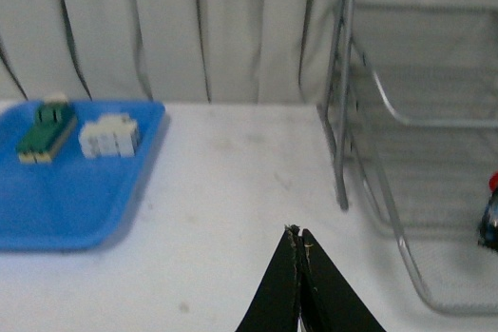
> Compared to the rack located at <341, 105>, is the white terminal block located at <109, 134> more to the left or to the right in this photo?
left
> is the white terminal block located at <109, 134> too wide for a gripper opening of 20 cm? (Y/N)
N
> For the rack located at <341, 105> to end up at the green-topped block located at <46, 130>, does it shift right or left?
left
